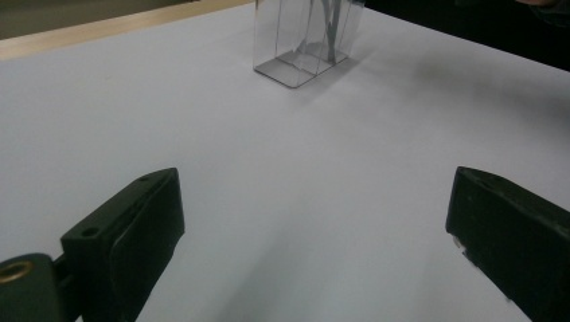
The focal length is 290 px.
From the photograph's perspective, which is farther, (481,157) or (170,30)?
(170,30)

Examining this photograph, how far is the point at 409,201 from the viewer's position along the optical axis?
0.212 meters

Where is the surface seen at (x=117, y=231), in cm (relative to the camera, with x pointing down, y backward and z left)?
(1.5, -6.2, 3.6)

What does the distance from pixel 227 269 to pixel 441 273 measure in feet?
0.415

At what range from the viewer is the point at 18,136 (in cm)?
20.9

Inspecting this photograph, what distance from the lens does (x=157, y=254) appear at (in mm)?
76

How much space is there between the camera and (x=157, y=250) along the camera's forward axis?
0.248 feet

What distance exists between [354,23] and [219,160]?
0.233 meters

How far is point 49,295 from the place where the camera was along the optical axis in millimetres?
49

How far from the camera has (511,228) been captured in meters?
0.070

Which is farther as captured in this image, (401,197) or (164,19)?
(164,19)

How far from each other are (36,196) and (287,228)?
0.506 ft

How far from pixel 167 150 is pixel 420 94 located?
10.81 inches

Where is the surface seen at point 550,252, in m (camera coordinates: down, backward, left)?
(0.020, -0.062, -0.056)

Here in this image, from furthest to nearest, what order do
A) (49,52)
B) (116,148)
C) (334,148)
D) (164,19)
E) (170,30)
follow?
(164,19), (170,30), (49,52), (334,148), (116,148)

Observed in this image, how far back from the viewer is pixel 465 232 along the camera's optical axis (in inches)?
3.36

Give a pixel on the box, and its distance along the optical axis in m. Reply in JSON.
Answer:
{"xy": [303, 40], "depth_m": 0.269}

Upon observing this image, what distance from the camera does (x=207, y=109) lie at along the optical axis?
26.1 centimetres
